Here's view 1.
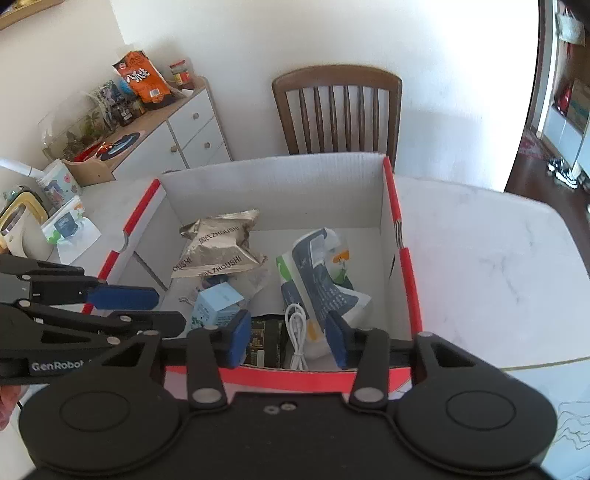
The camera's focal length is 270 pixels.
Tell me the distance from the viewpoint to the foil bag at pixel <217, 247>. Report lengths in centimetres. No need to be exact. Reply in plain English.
Maybe 25 cm.
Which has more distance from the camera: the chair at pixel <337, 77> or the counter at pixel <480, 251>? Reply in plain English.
The chair is more distant.
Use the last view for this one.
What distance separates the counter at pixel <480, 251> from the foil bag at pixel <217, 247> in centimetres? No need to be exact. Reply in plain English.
Just about 31 cm.
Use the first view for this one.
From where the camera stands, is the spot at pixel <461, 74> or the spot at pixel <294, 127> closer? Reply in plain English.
The spot at pixel <461, 74> sits closer.
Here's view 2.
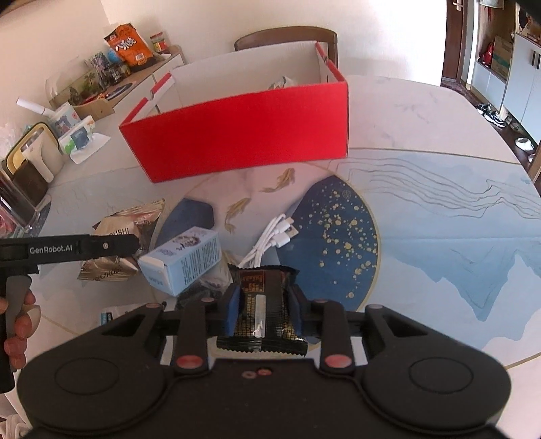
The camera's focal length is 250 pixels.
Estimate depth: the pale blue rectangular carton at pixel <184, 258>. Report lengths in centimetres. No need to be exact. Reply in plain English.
Close to 19 cm.
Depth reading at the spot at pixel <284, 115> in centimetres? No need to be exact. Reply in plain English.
Maybe 25 cm.
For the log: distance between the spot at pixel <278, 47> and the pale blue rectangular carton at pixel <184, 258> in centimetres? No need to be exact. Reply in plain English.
Straight line: 38 cm.
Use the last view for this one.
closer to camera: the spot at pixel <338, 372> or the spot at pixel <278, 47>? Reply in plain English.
The spot at pixel <338, 372> sits closer.
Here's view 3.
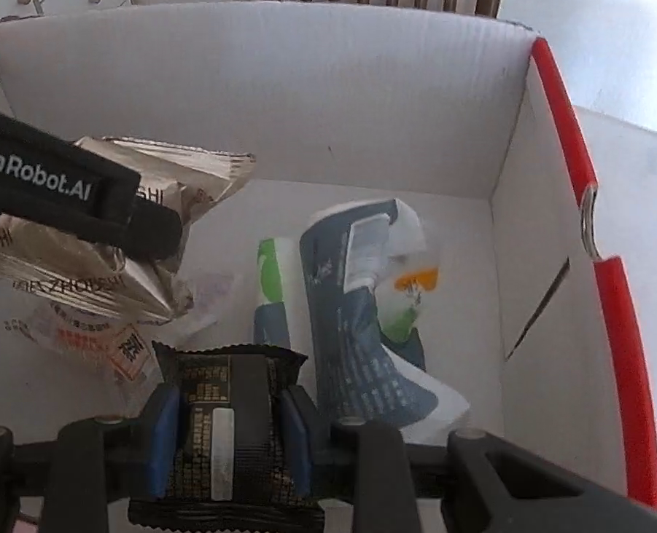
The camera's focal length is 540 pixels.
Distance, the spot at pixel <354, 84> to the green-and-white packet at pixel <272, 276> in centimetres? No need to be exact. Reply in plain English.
It's about 10 cm.
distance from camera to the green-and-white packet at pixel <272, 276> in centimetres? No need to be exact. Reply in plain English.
Roughly 23 cm from the viewpoint.
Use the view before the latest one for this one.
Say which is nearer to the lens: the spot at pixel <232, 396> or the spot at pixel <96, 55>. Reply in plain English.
The spot at pixel <232, 396> is the nearer one.
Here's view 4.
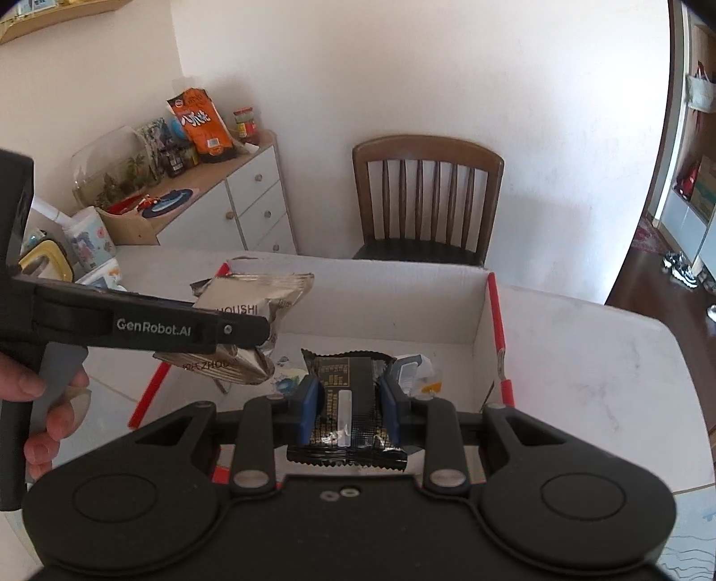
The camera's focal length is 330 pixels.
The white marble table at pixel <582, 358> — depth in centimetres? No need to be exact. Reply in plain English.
The white marble table at pixel <582, 358> sits about 33 cm away.
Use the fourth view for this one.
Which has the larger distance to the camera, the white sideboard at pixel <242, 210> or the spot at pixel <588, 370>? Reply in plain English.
I think the white sideboard at pixel <242, 210>.
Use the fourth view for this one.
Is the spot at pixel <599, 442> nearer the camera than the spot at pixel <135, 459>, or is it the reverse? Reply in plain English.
The spot at pixel <135, 459>, it seems.
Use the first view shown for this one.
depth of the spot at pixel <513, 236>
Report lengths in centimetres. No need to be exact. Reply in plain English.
Looks like 29 cm.
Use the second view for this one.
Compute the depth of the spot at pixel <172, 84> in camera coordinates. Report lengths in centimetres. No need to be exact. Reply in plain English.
About 39 cm from the camera.
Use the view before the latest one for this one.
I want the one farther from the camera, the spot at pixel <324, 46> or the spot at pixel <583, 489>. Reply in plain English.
That's the spot at pixel <324, 46>.
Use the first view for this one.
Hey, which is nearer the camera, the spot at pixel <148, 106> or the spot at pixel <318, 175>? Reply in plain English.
the spot at pixel <318, 175>
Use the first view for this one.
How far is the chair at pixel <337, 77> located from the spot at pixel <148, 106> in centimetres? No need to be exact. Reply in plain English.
Around 69 cm, point to point.
